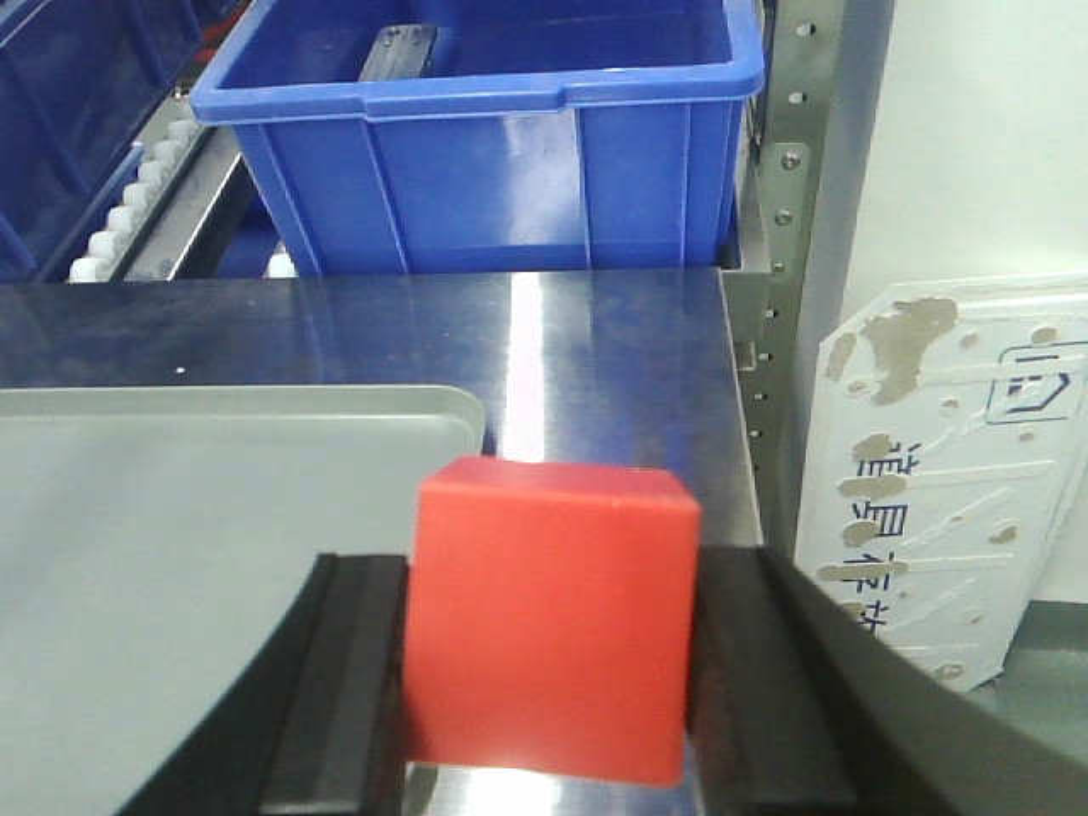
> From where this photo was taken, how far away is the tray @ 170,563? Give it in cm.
40.7 cm.
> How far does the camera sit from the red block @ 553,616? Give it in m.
0.099 m.
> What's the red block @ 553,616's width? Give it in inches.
1.3 in.
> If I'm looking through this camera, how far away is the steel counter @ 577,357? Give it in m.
0.516 m.
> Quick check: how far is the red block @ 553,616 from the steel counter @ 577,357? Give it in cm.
42.0 cm.
